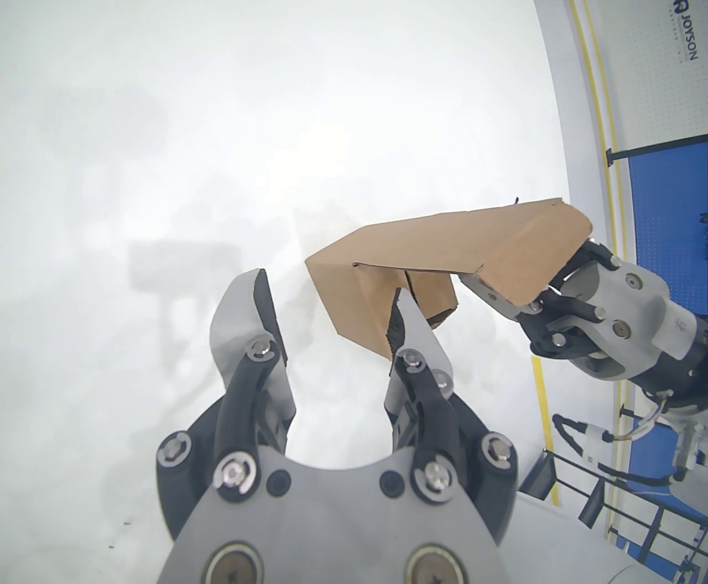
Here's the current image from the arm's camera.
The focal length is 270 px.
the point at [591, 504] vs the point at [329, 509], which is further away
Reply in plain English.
Between the point at [591, 504] and the point at [329, 509], the greater distance from the camera belongs to the point at [591, 504].

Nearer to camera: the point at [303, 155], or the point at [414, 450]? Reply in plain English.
Looking at the point at [303, 155] and the point at [414, 450], the camera sits closer to the point at [414, 450].

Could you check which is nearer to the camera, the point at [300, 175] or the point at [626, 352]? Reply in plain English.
For the point at [300, 175] versus the point at [626, 352], closer to the camera is the point at [626, 352].

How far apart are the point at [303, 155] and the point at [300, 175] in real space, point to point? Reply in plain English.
Going straight from the point at [303, 155] to the point at [300, 175] covers 0.017m.

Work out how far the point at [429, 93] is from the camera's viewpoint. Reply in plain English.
The depth of the point at [429, 93] is 0.280m.

